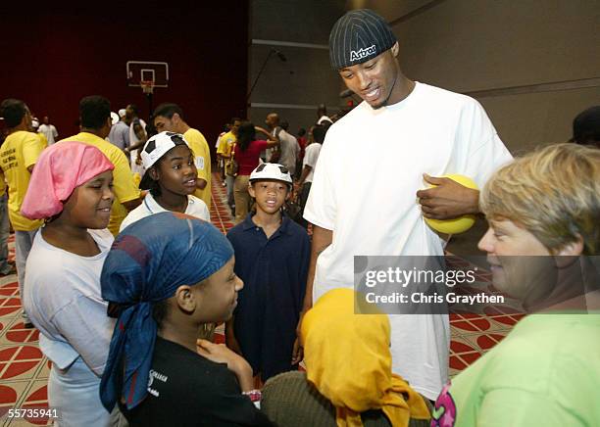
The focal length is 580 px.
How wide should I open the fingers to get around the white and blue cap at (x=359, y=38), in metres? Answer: 0.18 m, roughly.
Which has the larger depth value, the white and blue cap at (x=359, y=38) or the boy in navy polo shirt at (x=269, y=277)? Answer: The boy in navy polo shirt is the farther one.
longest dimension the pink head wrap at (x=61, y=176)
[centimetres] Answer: around 28 cm
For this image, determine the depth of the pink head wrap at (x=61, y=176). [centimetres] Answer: 165 cm from the camera.
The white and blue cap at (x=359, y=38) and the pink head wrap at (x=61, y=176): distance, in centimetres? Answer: Close to 93 cm.
